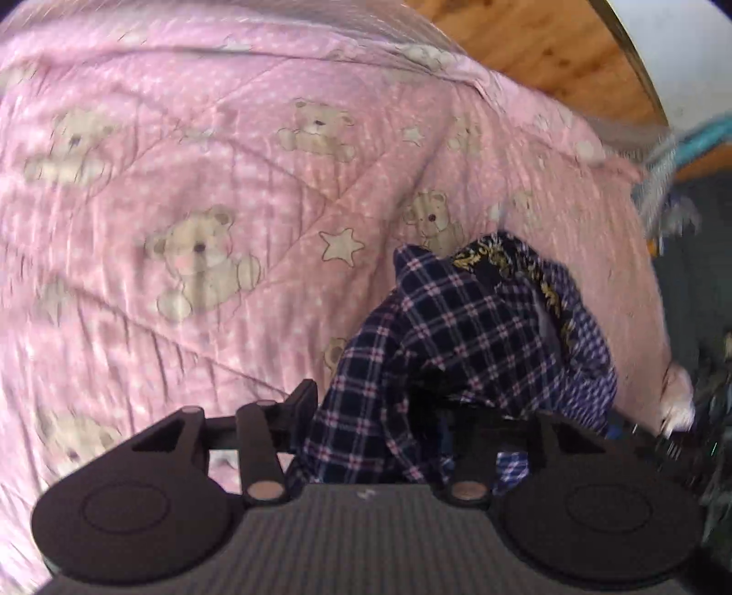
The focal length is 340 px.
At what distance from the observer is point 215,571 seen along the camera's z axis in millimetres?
37

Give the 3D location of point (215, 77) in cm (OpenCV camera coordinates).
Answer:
(-10.3, -15.7, 17.1)

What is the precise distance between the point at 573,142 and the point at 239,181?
1.670ft

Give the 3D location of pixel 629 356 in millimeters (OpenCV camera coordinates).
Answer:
(414, 70, 422)

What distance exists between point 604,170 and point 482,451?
775mm

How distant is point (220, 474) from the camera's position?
143 millimetres

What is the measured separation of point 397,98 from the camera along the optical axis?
0.851 feet

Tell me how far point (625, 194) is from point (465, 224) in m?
0.701

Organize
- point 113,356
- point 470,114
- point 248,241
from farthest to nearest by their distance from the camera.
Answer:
1. point 470,114
2. point 248,241
3. point 113,356

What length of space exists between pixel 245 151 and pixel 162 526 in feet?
0.650

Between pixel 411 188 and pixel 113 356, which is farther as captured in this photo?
pixel 411 188

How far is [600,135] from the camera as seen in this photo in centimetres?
48.2

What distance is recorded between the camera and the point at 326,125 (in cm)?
21.6

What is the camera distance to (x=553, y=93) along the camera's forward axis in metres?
0.391

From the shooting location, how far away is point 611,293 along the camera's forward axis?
1.373ft

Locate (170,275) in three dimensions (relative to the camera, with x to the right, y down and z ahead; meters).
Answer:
(-0.100, -0.019, 0.151)

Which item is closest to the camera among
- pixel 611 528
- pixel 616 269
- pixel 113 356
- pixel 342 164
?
pixel 611 528

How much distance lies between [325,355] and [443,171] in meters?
0.187

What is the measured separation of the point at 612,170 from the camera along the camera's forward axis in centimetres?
61.1

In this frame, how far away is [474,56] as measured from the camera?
0.301 meters

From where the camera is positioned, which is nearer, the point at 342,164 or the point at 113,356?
the point at 113,356

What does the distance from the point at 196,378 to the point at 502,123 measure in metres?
0.412

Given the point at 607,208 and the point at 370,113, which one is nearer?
the point at 370,113
